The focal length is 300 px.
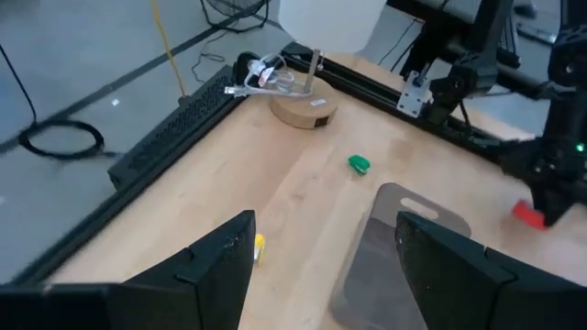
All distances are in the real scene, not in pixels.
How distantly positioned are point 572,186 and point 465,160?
20.6cm

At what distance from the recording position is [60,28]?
2.01 meters

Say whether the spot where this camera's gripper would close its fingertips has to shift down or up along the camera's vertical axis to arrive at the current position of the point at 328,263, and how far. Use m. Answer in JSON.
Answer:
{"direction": "down", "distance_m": 0.116}

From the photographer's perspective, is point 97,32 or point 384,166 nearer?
point 384,166

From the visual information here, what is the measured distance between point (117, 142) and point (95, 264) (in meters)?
1.35

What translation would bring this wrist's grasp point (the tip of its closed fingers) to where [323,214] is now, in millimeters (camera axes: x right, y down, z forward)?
(33, 53, 361)

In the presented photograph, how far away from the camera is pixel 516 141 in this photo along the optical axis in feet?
1.97

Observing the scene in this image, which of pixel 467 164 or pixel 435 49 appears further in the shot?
pixel 435 49

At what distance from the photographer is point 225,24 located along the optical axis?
8.035 ft

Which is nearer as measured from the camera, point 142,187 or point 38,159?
point 142,187

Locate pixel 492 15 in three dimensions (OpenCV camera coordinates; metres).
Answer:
(0.342, -0.267, 0.512)

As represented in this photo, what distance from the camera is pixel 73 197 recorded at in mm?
1270

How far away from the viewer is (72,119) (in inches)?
60.99

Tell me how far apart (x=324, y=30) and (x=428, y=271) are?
0.42m

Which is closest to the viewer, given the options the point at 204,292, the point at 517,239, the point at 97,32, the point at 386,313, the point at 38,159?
the point at 204,292

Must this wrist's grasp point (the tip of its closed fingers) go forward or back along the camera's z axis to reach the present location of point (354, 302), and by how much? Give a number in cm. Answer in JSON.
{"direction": "forward", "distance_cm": 28.2}

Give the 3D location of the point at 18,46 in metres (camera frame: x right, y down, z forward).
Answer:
(-1.710, -0.753, 1.818)

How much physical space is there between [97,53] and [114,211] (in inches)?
79.68

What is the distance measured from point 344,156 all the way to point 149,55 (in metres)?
1.96

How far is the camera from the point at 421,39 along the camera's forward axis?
819 mm

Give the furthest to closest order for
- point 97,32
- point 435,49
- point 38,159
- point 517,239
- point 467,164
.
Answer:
1. point 97,32
2. point 38,159
3. point 435,49
4. point 467,164
5. point 517,239

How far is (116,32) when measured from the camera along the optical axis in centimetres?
210.2

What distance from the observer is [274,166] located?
0.51 metres

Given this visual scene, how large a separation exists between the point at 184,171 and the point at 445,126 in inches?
21.40

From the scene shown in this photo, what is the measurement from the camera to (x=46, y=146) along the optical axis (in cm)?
137.0

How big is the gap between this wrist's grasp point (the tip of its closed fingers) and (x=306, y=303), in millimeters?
312

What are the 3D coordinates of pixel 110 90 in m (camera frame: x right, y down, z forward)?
(-1.092, -0.459, 1.735)
